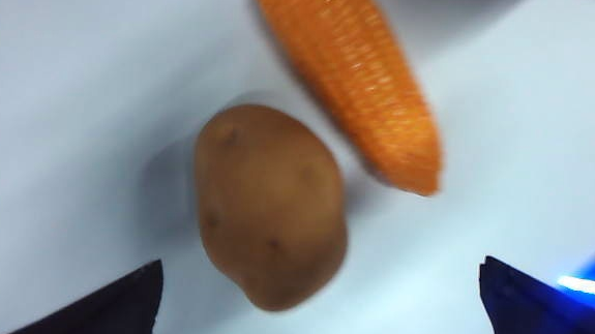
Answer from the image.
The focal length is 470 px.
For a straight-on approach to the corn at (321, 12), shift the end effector 0.1 centimetres left and 6.8 centimetres up.
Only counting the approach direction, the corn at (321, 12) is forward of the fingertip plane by 10.0 centimetres.
